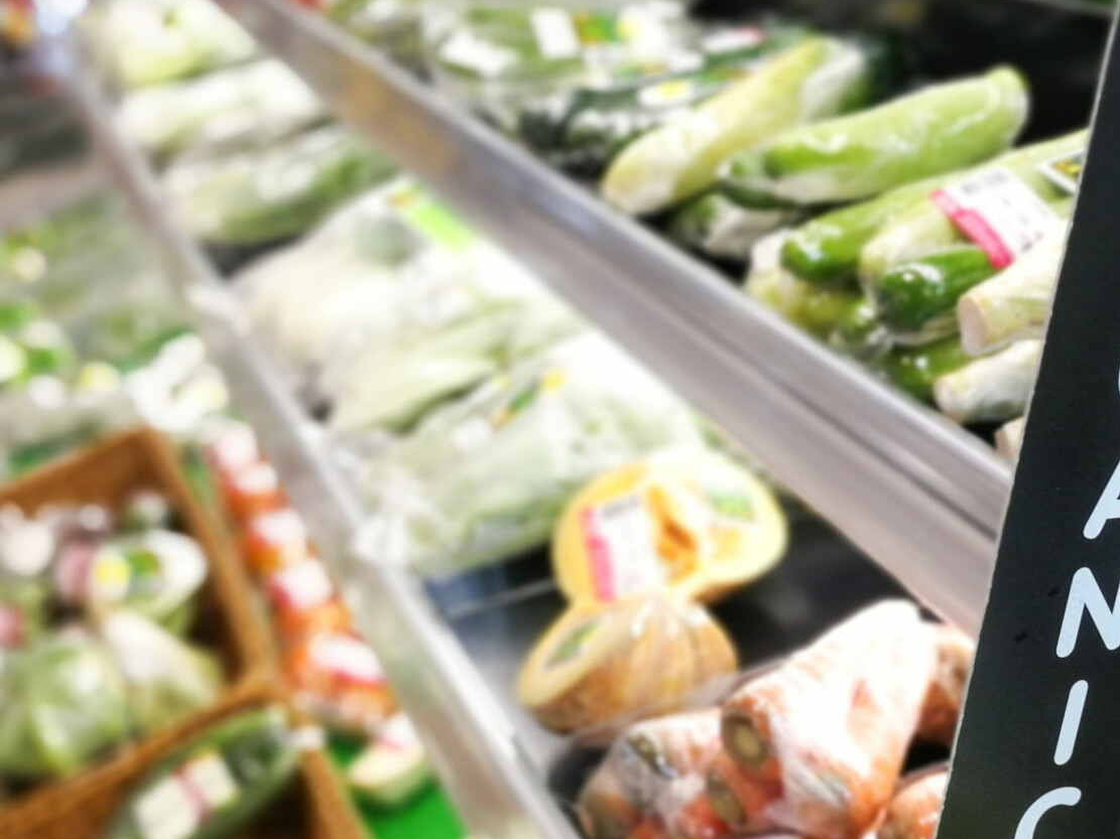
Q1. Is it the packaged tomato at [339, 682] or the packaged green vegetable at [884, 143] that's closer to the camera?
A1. The packaged green vegetable

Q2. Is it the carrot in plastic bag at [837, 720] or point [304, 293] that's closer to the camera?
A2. The carrot in plastic bag at [837, 720]

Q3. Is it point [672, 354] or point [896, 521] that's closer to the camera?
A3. Point [896, 521]

